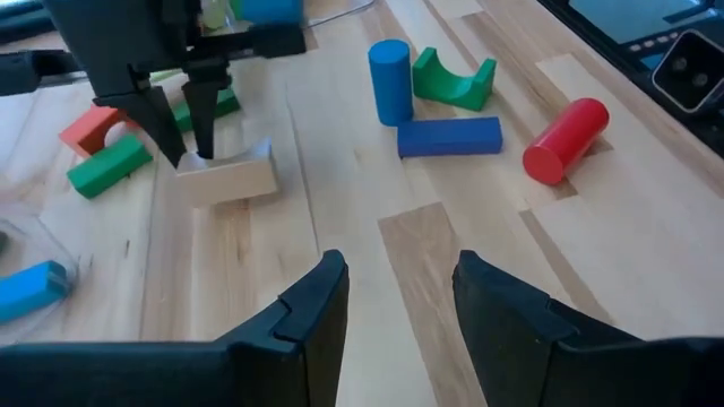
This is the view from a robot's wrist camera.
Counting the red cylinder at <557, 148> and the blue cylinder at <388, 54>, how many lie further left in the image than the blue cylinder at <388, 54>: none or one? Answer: none
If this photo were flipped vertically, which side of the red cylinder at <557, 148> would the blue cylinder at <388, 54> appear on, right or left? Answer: left
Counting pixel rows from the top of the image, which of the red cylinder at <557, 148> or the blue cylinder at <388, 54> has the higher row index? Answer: the red cylinder
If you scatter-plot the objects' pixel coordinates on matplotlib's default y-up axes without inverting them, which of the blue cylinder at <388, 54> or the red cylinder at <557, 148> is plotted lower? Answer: the blue cylinder
